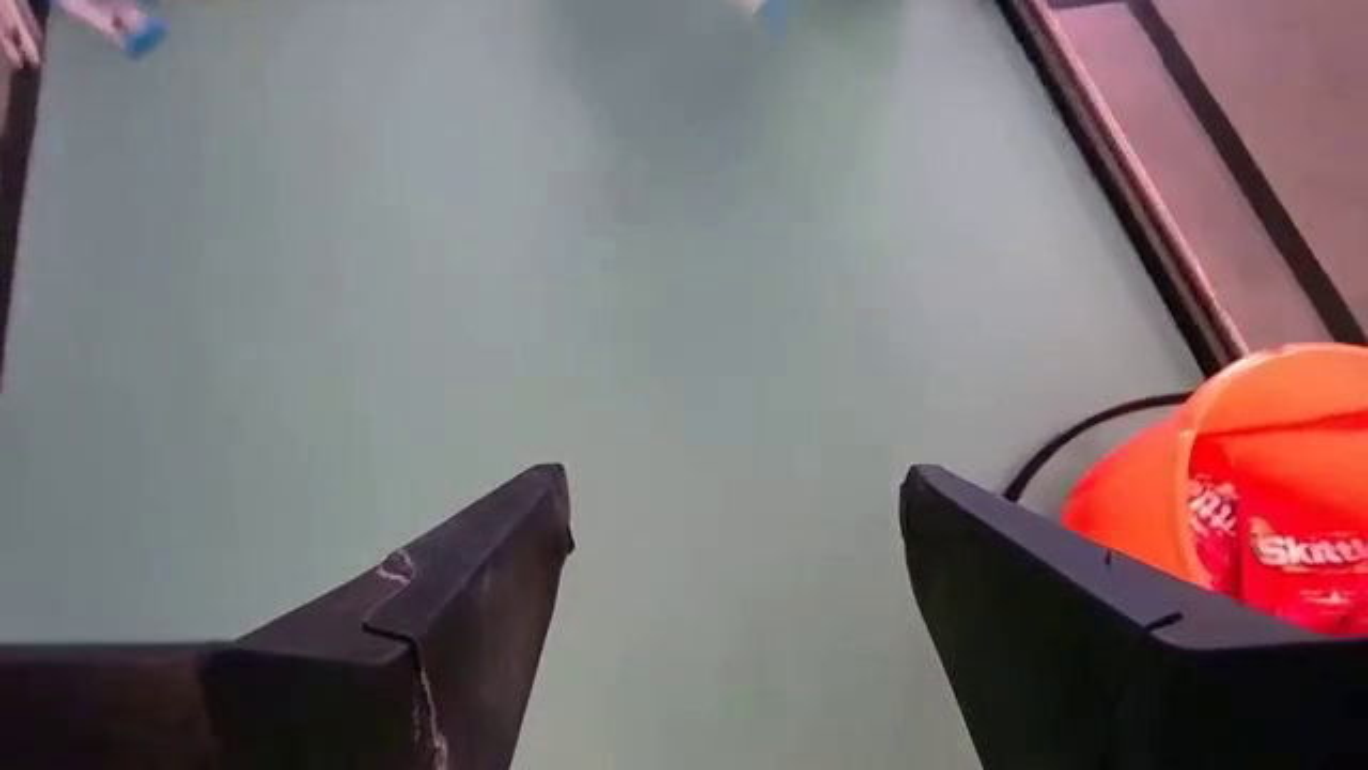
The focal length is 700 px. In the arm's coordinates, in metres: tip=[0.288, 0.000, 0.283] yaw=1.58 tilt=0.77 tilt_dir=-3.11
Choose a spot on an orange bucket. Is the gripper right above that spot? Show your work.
Orange bucket: pixel (1279, 407)
Where the gripper would land: (713, 635)
Error right in the image ≈ 0.275 m
Error up in the image ≈ 0.097 m
Image right, in the arm's axes = (cos(yaw), sin(yaw)) = (cos(1.58), sin(1.58)) = (-0.009, 1.000)
Image up, in the arm's axes = (-sin(yaw), cos(yaw)) = (-1.000, -0.009)
Move = error right × image right + error up × image up = 0.275 × (-0.009, 1.000) + 0.097 × (-1.000, -0.009) = (-0.099, 0.274) m
Goal = tip + move = (0.288, 0.000) + (-0.099, 0.274) = (0.189, 0.274) m
Distance to move = √((-0.099)² + 0.274²) = 0.291 m
Lined up (within 0.02 m)? 0.291 ≥ 0.02, so no
